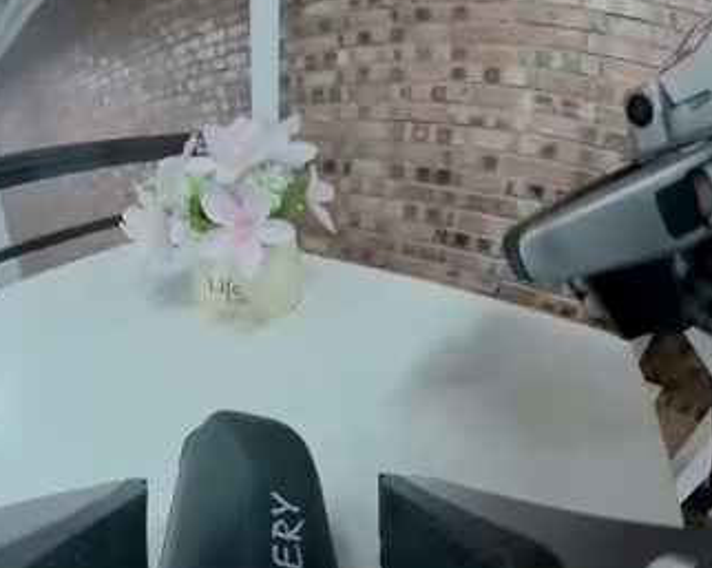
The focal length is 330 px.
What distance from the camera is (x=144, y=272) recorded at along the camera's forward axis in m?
0.415

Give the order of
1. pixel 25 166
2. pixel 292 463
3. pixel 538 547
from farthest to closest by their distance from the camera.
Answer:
pixel 25 166, pixel 292 463, pixel 538 547

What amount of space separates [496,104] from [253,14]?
76.7 centimetres

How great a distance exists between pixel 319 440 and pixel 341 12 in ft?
3.982

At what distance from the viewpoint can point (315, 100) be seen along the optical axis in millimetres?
1077

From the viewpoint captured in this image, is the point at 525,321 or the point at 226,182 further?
the point at 525,321

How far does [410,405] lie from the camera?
24.0cm

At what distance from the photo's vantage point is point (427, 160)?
100.8 cm

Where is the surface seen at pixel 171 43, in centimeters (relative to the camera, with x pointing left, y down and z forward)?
(77.1, -114.3, 120.9)

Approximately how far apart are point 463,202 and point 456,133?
0.648ft

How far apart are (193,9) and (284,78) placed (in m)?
0.607

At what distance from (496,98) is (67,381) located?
109.2 centimetres

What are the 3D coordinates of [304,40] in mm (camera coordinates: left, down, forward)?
(136, -833, 1012)

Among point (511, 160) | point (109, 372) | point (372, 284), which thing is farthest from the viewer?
point (511, 160)

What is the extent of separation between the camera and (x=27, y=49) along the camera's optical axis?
169.3 centimetres

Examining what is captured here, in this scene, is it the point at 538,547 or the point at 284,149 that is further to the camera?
the point at 284,149

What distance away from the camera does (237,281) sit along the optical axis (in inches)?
12.28

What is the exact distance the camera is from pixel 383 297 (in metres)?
0.402

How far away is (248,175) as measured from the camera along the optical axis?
24.5 centimetres

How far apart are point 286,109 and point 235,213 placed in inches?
42.56

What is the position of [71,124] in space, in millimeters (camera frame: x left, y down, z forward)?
(1940, -1225, 1732)

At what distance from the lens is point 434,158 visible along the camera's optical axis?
3.272 feet

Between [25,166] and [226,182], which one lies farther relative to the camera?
[25,166]
